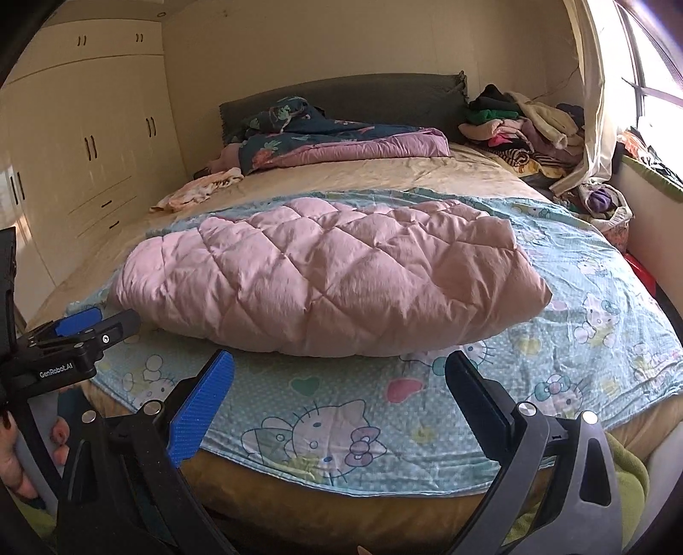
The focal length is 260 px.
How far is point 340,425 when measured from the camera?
218 millimetres

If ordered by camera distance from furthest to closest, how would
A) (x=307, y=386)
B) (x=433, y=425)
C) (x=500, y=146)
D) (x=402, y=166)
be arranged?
(x=500, y=146), (x=402, y=166), (x=307, y=386), (x=433, y=425)

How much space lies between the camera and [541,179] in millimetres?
1246

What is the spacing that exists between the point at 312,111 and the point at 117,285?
72.32 inches

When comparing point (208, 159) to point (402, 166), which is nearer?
point (402, 166)

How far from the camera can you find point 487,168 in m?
0.932

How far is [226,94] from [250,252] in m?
2.665

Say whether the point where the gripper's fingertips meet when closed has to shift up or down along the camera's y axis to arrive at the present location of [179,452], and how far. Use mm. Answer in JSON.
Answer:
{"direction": "down", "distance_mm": 18}

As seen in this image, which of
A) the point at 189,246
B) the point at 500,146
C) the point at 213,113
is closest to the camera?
the point at 189,246

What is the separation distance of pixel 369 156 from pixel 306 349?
1.258 metres

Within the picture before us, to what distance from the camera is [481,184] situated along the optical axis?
78.3 centimetres

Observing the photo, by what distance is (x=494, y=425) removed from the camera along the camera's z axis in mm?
65

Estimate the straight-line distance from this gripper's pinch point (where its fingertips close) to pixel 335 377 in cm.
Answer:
14.8

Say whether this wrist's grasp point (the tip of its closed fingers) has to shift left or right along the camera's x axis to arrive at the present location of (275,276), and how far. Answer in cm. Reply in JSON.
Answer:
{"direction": "left", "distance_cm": 6.5}

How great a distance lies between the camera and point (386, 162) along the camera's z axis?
1148mm

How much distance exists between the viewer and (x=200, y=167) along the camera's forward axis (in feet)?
8.013

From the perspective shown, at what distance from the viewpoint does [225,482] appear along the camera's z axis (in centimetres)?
17.4

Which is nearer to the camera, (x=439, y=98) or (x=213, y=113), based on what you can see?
(x=439, y=98)

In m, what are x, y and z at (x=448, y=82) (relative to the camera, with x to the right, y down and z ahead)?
(0.882, -1.611, 1.550)

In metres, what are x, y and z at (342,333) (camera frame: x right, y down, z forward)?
(0.002, 0.047, 0.229)

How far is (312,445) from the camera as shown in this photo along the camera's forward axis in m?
0.205

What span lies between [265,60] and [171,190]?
1.684m

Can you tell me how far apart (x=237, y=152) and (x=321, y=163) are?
0.621 m

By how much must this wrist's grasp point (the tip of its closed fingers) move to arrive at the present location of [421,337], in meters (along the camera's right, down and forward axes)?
(0.068, 0.012, 0.083)

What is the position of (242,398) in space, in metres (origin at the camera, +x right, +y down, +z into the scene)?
(-0.106, 0.128, 0.250)

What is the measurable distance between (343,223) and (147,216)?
51.49 inches

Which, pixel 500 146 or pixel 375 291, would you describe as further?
pixel 500 146
